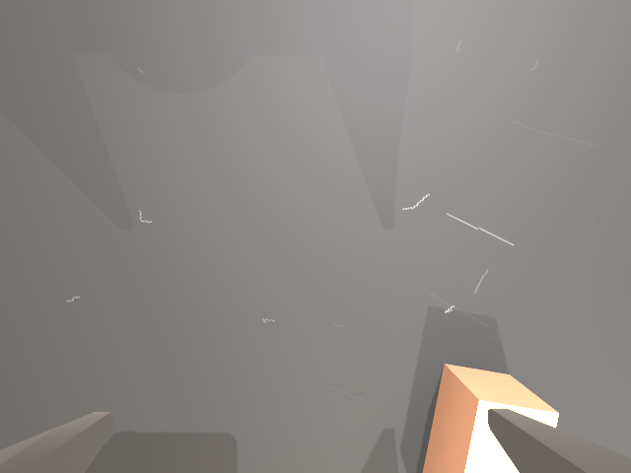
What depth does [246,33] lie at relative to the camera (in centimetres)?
18.0

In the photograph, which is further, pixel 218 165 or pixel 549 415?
pixel 218 165

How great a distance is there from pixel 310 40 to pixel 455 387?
0.486ft

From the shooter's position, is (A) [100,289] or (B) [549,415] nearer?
(B) [549,415]

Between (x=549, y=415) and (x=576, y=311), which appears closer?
(x=549, y=415)

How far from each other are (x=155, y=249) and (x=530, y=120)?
6.40 inches

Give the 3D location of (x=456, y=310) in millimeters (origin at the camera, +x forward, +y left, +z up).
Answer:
(190, -59, -31)

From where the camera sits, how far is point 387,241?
187 mm

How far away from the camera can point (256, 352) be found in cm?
18.7

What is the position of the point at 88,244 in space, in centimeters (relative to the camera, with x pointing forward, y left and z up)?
(18.2, 9.2, -0.3)

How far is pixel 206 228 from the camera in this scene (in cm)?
18.4

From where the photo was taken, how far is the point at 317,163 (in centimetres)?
18.4

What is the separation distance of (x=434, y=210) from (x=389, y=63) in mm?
62

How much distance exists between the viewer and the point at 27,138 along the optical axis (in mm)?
179

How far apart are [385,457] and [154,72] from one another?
18.5cm

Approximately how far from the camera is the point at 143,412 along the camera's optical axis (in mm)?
187

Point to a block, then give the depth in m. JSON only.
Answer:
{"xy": [467, 420], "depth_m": 0.160}

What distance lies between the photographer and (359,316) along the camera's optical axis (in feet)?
0.617
